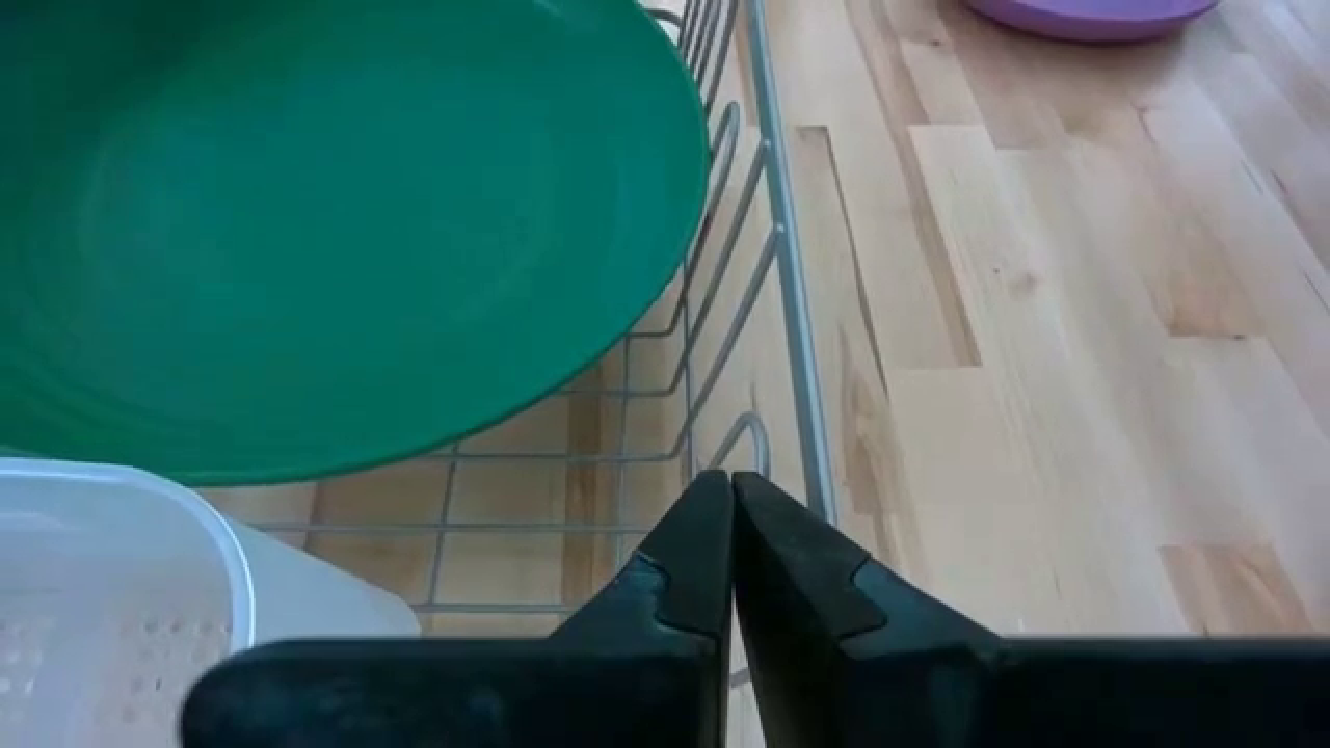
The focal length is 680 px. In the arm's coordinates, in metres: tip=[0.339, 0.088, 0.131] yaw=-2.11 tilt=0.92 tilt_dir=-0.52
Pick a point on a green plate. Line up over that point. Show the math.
Green plate: pixel (354, 196)
Spot straight below the gripper: (711, 659)
Error right in the picture ≈ -0.120 m
Error up in the picture ≈ 0.134 m
Picture right, in the arm's axes = (cos(yaw), sin(yaw)) = (cos(-2.11), sin(-2.11)) = (-0.513, -0.858)
Picture up, in the arm's axes = (-sin(yaw), cos(yaw)) = (0.858, -0.513)
Move = error right * picture right + error up * picture up = -0.120 * (-0.513, -0.858) + 0.134 * (0.858, -0.513) = (0.177, 0.034) m
Goal = tip + move = (0.339, 0.088) + (0.177, 0.034) = (0.516, 0.122) m
Length of the move = sqrt(0.177^2 + 0.034^2) = 0.180 m
Lined up to begin with (within 0.02 m)? 0.180 >= 0.02, so no
